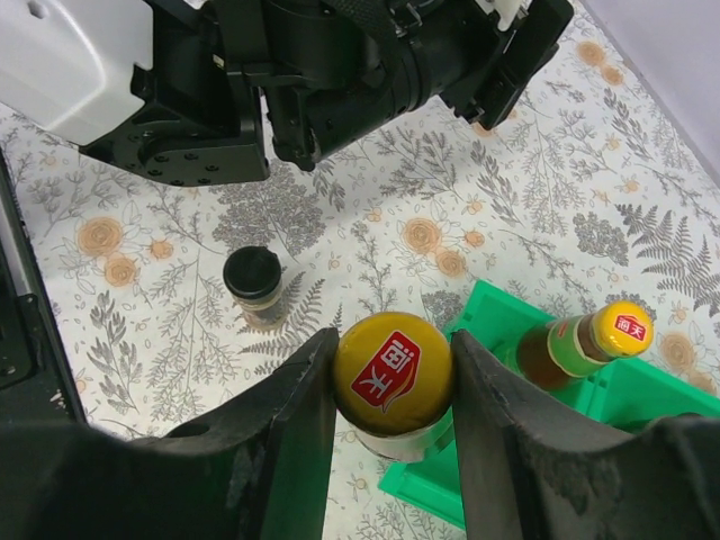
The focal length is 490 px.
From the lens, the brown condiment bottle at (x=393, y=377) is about 122 millimeters away.
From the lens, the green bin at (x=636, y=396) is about 410 millimeters away.
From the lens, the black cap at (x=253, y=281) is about 352 millimeters away.
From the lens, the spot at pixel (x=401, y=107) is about 267 millimeters away.
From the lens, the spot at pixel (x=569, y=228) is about 510 millimeters away.
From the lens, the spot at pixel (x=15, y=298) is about 434 millimeters away.
